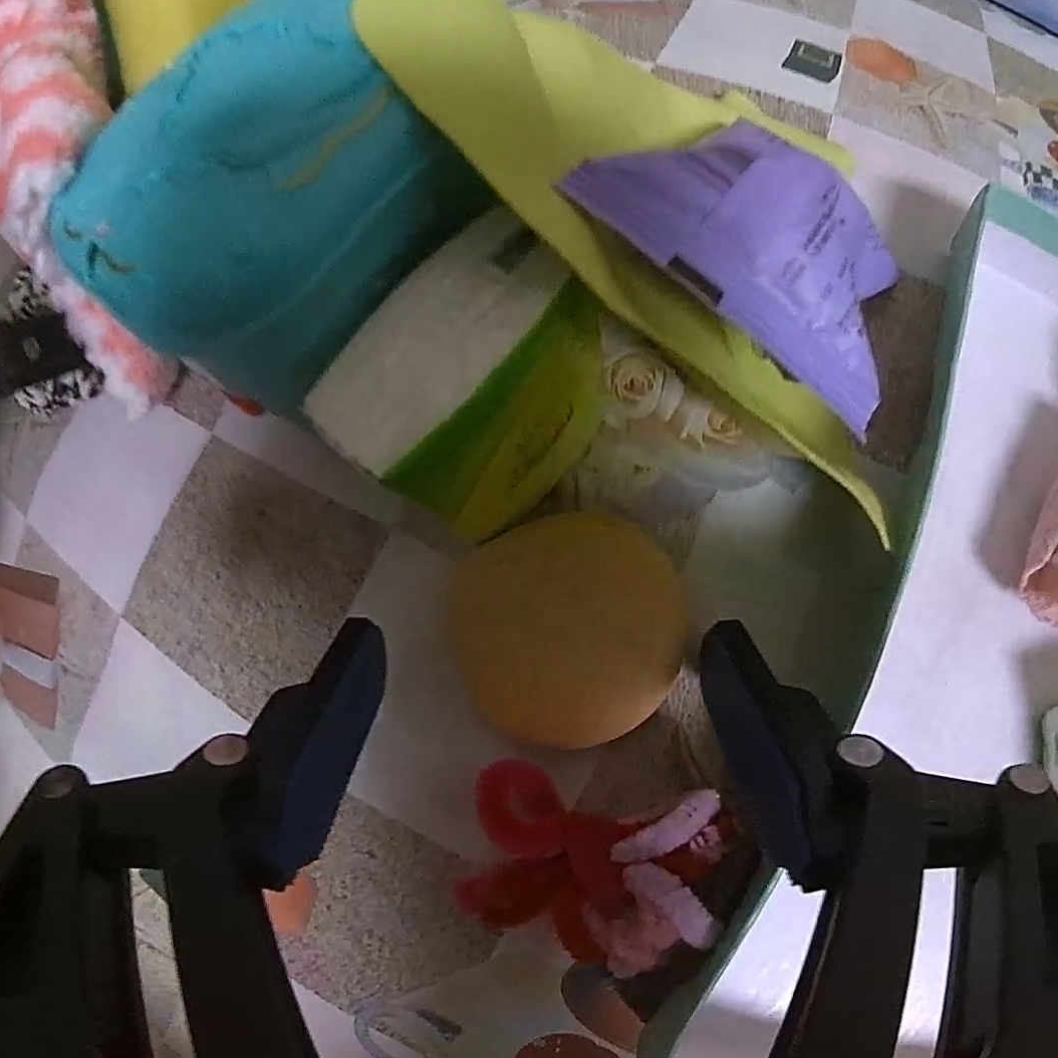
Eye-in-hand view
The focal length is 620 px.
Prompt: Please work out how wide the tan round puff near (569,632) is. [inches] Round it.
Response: approx. 2 in

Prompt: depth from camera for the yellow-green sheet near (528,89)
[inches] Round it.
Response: approx. 3 in

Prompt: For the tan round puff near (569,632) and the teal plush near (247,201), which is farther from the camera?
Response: the tan round puff

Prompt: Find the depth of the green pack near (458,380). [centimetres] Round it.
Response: approx. 8 cm

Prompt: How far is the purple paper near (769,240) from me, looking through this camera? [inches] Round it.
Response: approx. 3 in

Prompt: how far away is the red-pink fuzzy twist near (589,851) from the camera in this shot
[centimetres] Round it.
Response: approx. 10 cm

